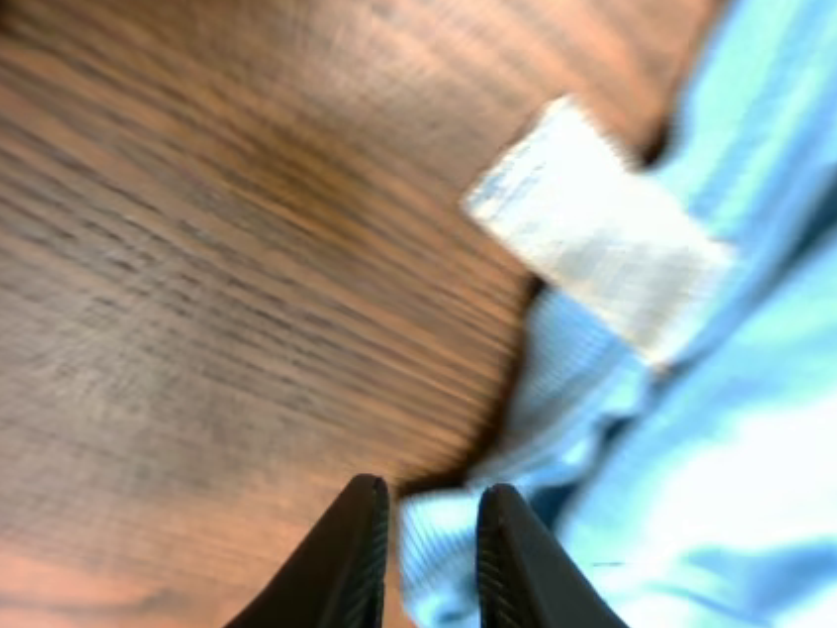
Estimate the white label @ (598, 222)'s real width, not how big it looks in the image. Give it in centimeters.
3

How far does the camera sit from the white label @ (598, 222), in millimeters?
124

